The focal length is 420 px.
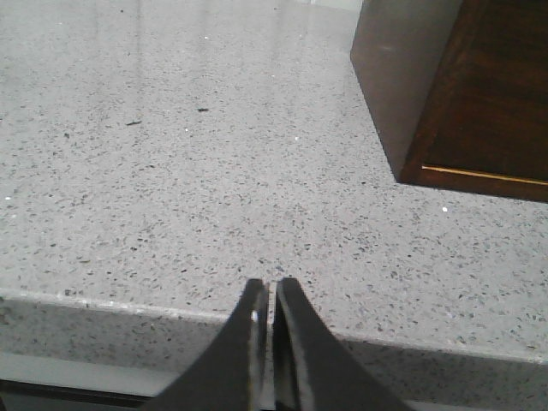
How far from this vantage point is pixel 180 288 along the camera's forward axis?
0.177 meters

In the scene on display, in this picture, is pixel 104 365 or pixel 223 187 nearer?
pixel 104 365

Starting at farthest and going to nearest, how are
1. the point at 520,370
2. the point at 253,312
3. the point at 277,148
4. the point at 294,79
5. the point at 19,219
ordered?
the point at 294,79
the point at 277,148
the point at 19,219
the point at 520,370
the point at 253,312

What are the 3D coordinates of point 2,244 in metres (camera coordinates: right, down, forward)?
(-0.117, 0.024, 0.184)

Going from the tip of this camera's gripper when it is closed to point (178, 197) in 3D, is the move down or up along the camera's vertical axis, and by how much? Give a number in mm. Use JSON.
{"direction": "up", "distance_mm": 28}

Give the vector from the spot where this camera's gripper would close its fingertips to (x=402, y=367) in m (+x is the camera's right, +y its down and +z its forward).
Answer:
(0.052, 0.039, 0.056)

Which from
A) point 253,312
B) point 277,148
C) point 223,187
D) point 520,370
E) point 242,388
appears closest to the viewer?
point 242,388

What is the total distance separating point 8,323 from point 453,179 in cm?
24.0

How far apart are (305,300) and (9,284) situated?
133mm

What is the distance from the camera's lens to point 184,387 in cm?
6.5

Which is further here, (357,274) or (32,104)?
(32,104)

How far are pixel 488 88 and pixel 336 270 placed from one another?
0.128 metres

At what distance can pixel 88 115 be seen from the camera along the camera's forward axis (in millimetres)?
288

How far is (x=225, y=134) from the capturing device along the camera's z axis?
29.0cm

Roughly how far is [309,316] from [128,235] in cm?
13.1

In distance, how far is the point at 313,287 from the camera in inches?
7.33

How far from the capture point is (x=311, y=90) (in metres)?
0.379

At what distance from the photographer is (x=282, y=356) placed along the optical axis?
9.2 cm

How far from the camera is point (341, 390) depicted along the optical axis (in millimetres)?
66

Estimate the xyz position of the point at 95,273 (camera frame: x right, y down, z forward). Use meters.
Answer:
(-0.075, 0.035, 0.177)

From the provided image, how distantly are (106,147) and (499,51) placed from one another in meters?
0.223

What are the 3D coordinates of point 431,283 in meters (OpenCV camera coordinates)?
(0.072, 0.044, 0.196)

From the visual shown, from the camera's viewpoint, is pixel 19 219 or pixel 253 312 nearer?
pixel 253 312

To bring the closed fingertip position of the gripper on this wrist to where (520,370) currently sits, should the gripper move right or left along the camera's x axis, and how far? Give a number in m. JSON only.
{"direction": "right", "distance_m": 0.099}

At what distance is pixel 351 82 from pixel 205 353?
369mm

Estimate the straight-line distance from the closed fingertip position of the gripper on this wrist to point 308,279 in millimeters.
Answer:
75

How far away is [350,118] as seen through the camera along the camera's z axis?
339 mm
